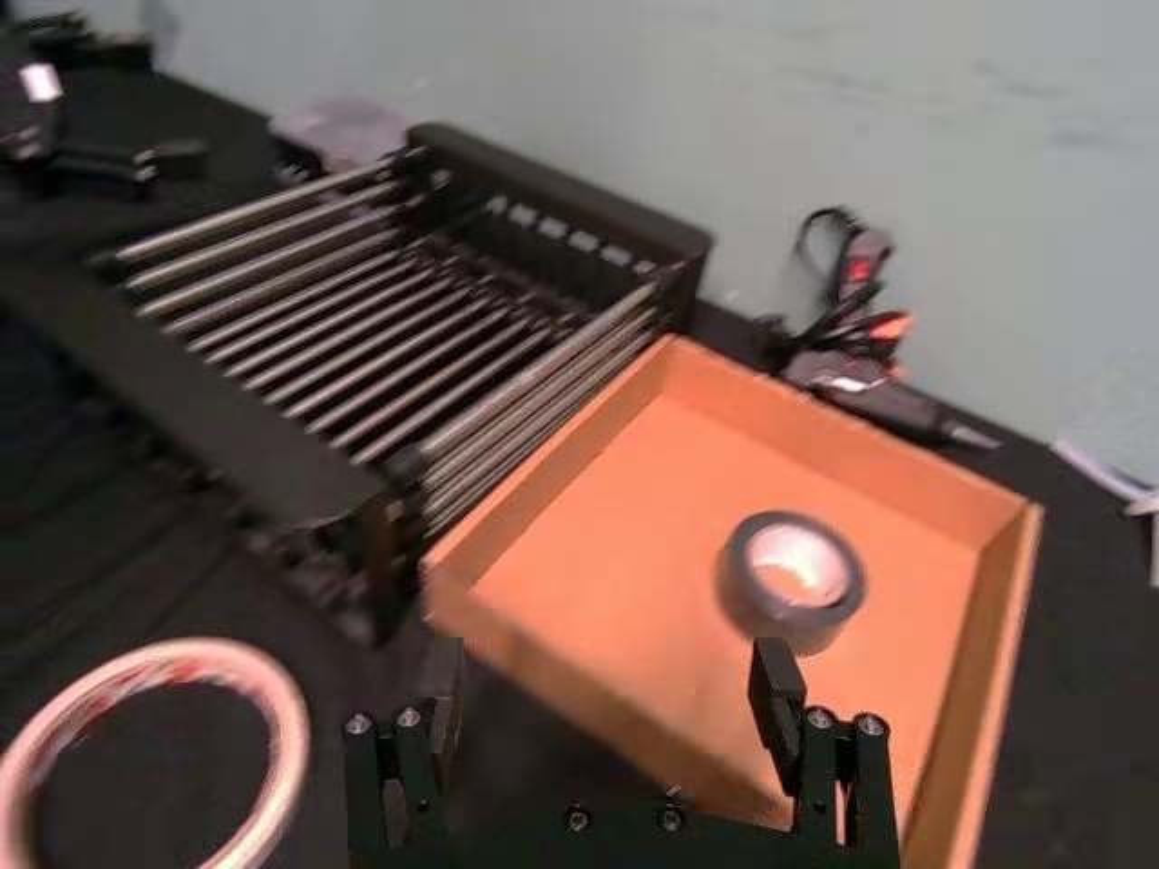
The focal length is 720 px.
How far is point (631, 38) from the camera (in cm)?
44.2
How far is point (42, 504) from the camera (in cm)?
31.2
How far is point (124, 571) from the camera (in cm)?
29.2
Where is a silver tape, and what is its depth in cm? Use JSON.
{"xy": [792, 580], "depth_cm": 32.5}
